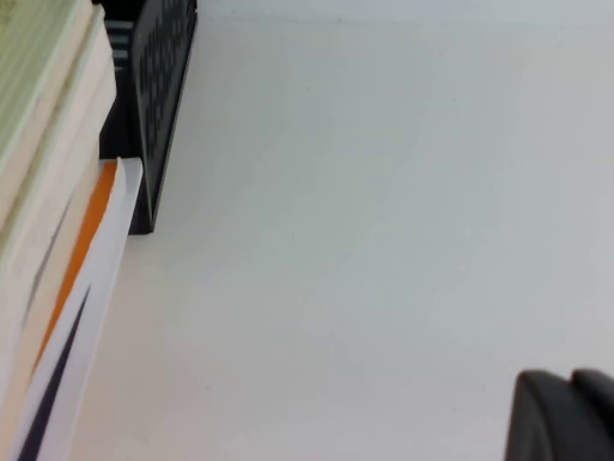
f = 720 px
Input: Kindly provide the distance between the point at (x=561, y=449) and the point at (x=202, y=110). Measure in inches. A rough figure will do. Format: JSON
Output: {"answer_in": 15}
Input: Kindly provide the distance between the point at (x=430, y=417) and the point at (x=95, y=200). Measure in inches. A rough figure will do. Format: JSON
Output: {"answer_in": 6}
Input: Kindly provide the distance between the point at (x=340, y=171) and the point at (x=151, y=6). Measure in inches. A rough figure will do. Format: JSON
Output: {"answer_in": 6}
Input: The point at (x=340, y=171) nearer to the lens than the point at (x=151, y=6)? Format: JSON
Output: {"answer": false}
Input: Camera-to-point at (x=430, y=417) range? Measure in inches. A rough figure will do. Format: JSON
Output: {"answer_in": 11}
